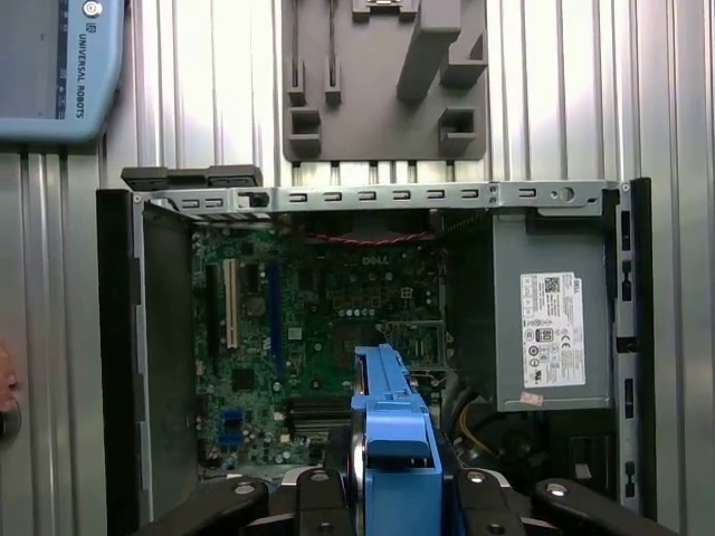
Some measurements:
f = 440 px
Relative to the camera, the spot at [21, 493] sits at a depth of 0.450 meters.
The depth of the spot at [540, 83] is 0.458 meters.
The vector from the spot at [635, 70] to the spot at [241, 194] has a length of 0.439 meters.
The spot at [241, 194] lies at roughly 0.281 meters from the camera.
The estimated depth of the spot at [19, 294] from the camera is 0.450 meters.
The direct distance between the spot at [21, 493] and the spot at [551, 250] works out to 0.556 meters.
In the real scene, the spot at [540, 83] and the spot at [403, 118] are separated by 0.150 meters, point to point.
